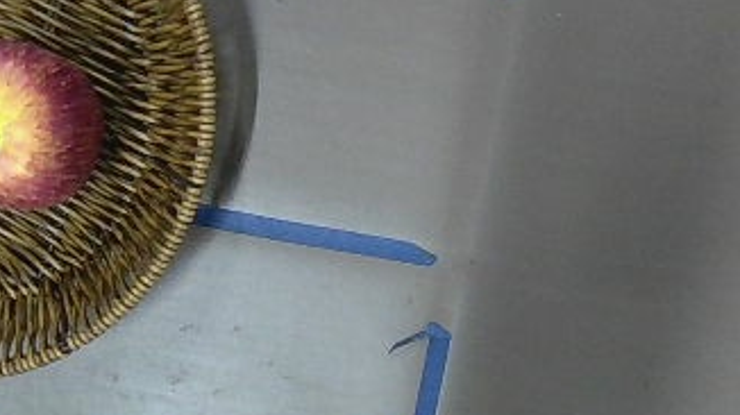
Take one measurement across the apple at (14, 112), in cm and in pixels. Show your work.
Real size ≈ 6.6 cm
Opposite edges: (9, 206), (19, 41)
Apparent size = √((19 - 9)² + (206 - 41)²) = 165 px
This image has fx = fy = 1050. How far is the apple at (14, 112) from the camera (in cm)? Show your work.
Distance from the camera = focal length · real size / apparent size = 1050 · 6.6 / 165 = 42.0 cm
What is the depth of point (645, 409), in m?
0.499
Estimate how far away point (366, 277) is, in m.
0.492
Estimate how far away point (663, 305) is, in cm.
48.9
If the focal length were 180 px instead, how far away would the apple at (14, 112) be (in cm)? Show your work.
Distance from the camera = focal length · real size / apparent size = 180 · 6.6 / 165 = 7.2 cm
